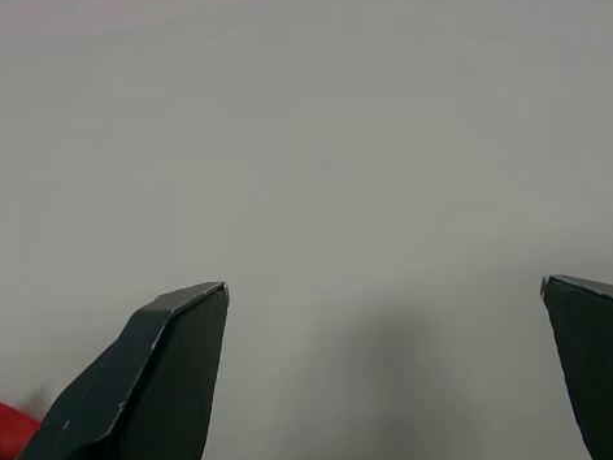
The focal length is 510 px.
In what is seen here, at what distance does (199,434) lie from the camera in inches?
3.27

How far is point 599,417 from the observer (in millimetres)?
79

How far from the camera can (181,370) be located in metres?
0.075

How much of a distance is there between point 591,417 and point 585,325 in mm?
15

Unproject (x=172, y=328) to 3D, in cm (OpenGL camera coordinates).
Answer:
(-1.9, -1.4, -7.4)

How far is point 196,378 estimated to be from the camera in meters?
0.082

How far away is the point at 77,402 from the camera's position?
62 millimetres

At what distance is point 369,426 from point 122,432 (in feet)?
0.280

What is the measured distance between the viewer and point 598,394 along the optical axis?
79 millimetres

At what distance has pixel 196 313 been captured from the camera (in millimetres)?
83

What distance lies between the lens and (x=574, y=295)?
0.088m

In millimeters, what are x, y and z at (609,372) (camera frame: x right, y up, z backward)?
(47, -22, -77)

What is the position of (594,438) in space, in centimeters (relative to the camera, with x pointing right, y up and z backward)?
(4.7, -3.4, -8.0)

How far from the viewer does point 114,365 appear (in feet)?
0.217
